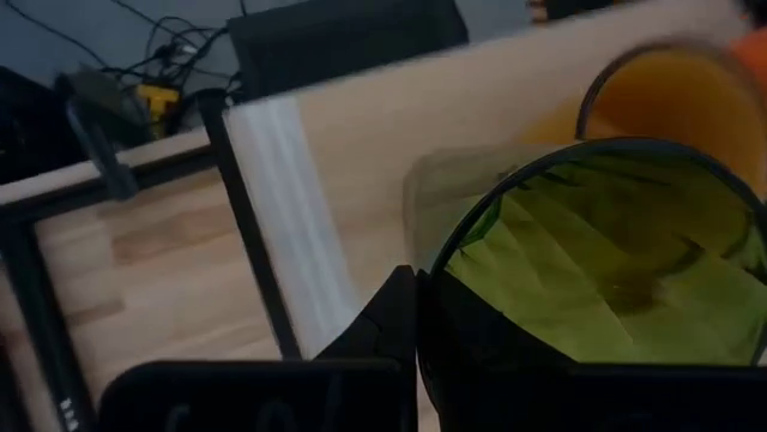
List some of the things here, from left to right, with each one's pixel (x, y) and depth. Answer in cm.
- black metal frame: [34, 289], 35.1 cm
- yellow connector: [158, 99], 110.0 cm
- black metal frame: [211, 103], 23.2 cm

